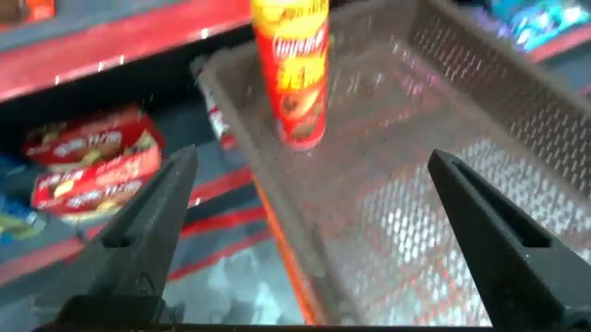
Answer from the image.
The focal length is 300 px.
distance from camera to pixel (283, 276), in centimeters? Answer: 111.9 cm
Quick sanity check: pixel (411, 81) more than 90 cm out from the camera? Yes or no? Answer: no
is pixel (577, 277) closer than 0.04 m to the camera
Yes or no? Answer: no
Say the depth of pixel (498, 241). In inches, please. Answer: 3.2 in
